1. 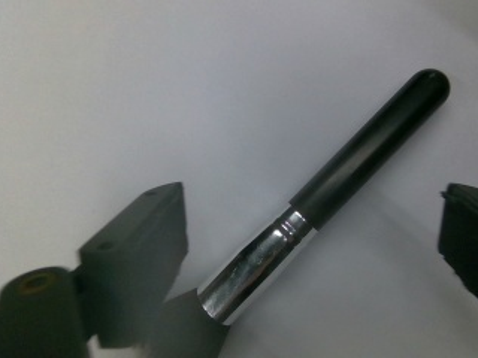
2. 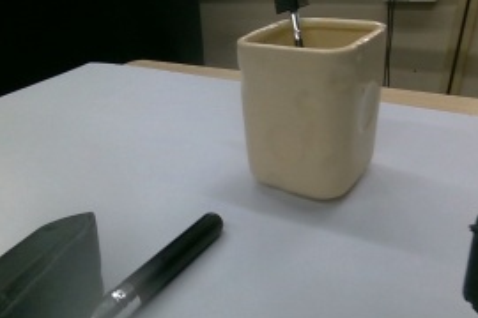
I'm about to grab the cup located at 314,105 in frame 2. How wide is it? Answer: 9.4 cm
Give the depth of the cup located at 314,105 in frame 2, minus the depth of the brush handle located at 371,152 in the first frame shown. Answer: 10.7 cm
